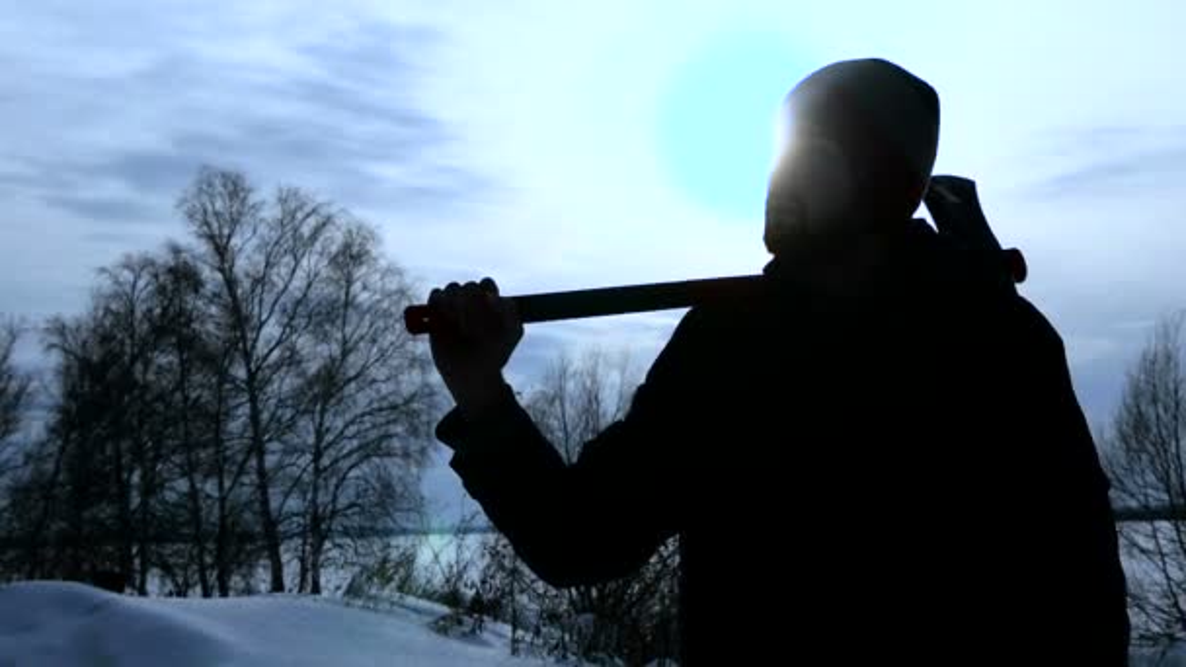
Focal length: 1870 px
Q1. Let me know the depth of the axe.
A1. 235 cm

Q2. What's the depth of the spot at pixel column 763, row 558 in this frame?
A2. 217 cm

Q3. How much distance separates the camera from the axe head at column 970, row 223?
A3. 239 cm

